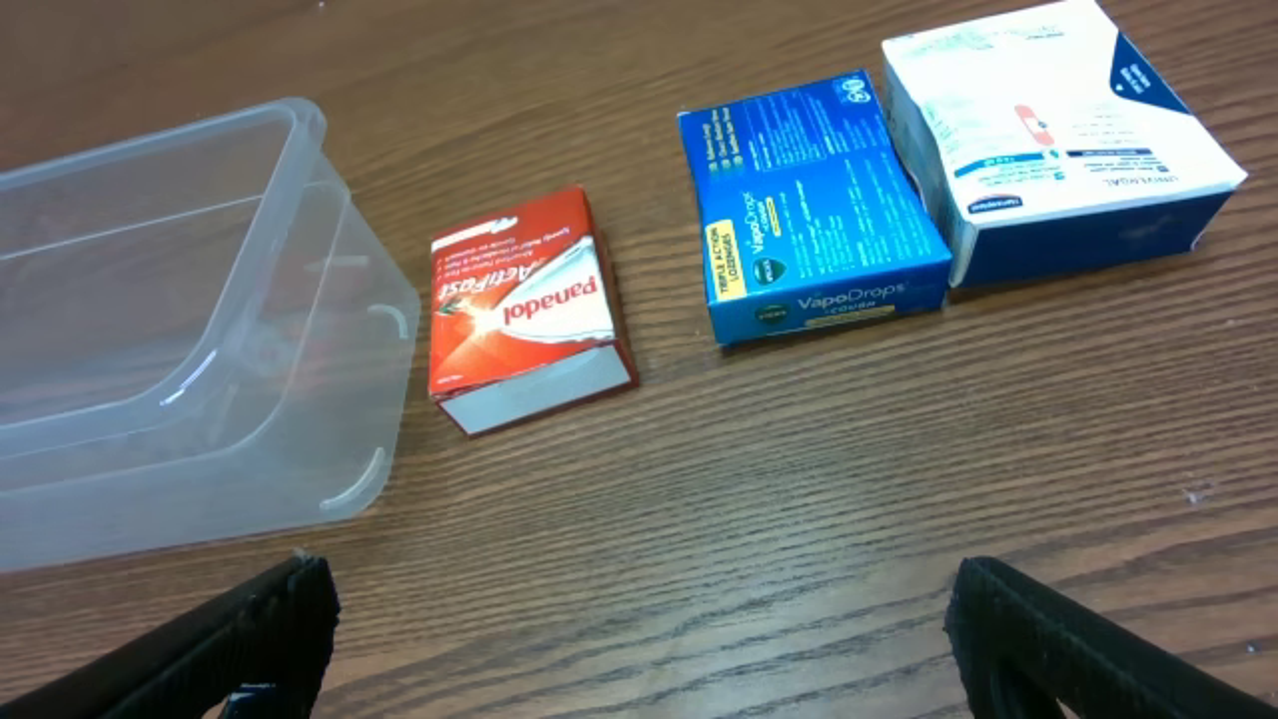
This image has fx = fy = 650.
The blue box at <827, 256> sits 21.8 cm from the camera.
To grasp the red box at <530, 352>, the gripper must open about 7.0 cm.
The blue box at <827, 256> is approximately 7.2 cm in width.
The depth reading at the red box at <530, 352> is 22.9 cm.
